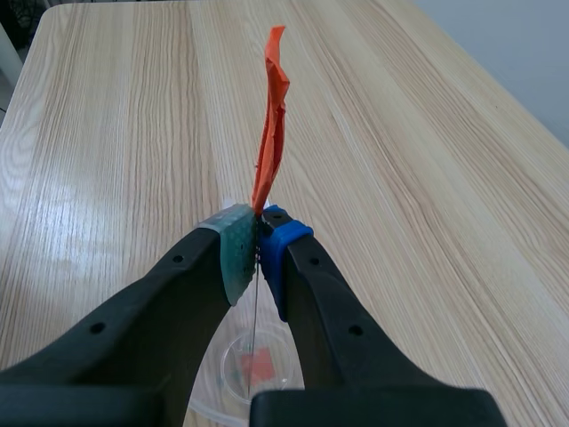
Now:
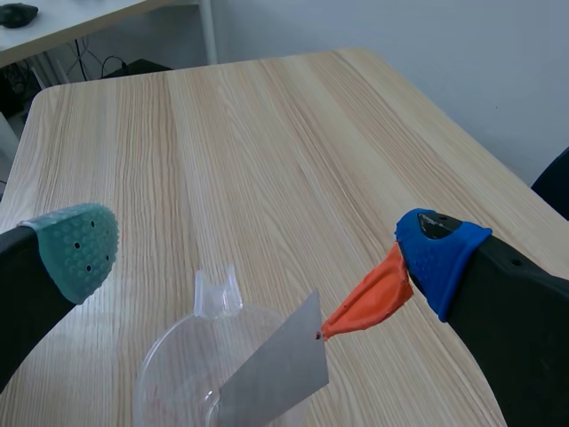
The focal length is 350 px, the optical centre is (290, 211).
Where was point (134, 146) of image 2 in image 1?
[151, 74]
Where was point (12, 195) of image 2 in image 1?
[17, 112]
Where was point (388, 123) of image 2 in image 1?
[428, 76]
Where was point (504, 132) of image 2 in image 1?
[539, 107]
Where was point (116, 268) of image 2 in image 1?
[128, 197]
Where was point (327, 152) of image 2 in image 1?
[360, 100]
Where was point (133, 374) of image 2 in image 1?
hidden
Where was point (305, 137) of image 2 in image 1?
[337, 82]
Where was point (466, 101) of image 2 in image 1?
[503, 70]
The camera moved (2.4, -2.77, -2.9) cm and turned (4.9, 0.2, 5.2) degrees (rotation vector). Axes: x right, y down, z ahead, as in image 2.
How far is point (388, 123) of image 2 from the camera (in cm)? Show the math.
Same point in image 1: (428, 76)
Lens distortion: small
Without the rotation = (428, 76) rotated by (-4.9, -0.2, -5.2) degrees = (411, 98)
Shift in y = 98 - 123 = -25 px
Pixels from centre = 98 - 211 = -113 px
Depth = (focal length * move down - pixels from centre * move ahead) / shift = (350 * (-2.77) - (-113) * (-2.9)) / (-25) = (-969.5 - 327.7) / (-25) = -1297.2 / (-25) = 51.9 cm
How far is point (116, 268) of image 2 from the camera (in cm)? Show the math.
Same point in image 1: (128, 197)
Lens distortion: small
Without the rotation = (128, 197) rotated by (-4.9, -0.2, -5.2) degrees = (127, 242)
Shift in y = 242 - 268 = -26 px
Pixels from centre = 242 - 211 = 31 px
Depth = (focal length * move down - pixels from centre * move ahead) / shift = (350 * (-2.77) - 31 * (-2.9)) / (-26) = (-969.5 - (-89.9)) / (-26) = -879.6 / (-26) = 33.8 cm
